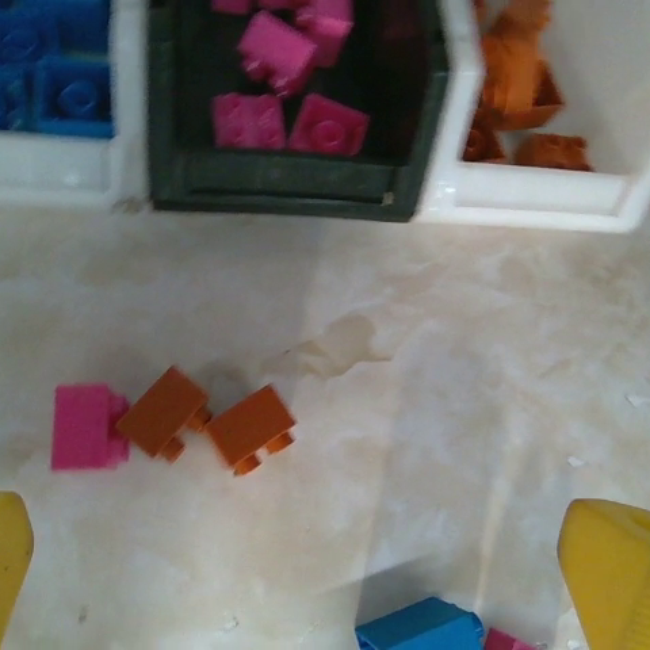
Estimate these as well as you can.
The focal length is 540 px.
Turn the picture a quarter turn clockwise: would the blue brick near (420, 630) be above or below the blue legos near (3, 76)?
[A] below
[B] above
A
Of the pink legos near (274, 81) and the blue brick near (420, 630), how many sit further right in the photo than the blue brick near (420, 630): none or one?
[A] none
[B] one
A
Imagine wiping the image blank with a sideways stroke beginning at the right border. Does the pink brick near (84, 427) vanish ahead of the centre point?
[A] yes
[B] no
B
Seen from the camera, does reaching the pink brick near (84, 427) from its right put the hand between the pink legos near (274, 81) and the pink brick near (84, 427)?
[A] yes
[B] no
A
